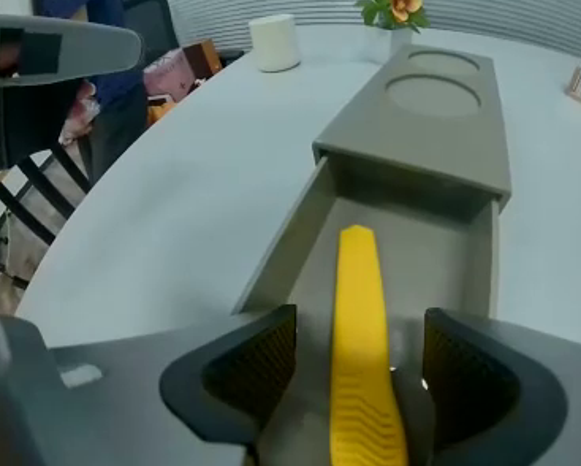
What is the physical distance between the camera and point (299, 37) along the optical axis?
20.94 inches

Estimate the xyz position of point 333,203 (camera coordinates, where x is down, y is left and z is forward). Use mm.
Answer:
(-22, -31, 178)

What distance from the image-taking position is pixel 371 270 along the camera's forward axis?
133mm

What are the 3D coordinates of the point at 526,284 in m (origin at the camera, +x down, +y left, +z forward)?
(0.042, -0.150, 0.109)

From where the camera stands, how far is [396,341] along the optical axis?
120 millimetres

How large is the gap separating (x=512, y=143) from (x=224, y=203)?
305 millimetres

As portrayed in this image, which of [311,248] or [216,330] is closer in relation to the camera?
[216,330]

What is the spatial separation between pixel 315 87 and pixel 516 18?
0.865m

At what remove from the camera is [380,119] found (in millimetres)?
141

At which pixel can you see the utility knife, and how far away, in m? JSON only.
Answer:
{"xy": [360, 332], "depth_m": 0.116}

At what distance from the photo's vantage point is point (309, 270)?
159mm

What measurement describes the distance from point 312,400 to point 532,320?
0.456 ft

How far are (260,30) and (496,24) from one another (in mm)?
842

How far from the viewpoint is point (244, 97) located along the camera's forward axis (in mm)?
347

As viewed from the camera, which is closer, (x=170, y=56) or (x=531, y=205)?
(x=531, y=205)

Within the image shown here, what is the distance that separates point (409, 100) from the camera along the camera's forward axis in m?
0.152

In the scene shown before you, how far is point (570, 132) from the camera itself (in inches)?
6.07

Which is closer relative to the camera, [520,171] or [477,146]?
[477,146]
